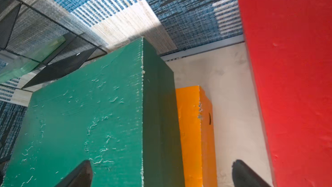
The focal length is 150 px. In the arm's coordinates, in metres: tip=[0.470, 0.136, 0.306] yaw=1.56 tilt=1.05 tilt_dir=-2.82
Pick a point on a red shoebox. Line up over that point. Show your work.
Red shoebox: at (318, 91)
Going straight down, the gripper lands at: (219, 172)
Offset right in the picture ≈ 0.144 m
Offset up in the picture ≈ 0.090 m
Picture right, in the arm's axes = (cos(yaw), sin(yaw)) = (cos(1.56), sin(1.56)) = (0.011, 1.000)
Picture up, in the arm's axes = (-sin(yaw), cos(yaw)) = (-1.000, 0.011)
Move = offset right × picture right + offset up × picture up = 0.144 × (0.011, 1.000) + 0.090 × (-1.000, 0.011) = (-0.088, 0.145) m
Goal = tip + move = (0.470, 0.136) + (-0.088, 0.145) = (0.382, 0.281) m
Distance to move = √((-0.088)² + 0.145²) = 0.170 m
Lined up to begin with (within 0.02 m)? 0.170 ≥ 0.02, so no
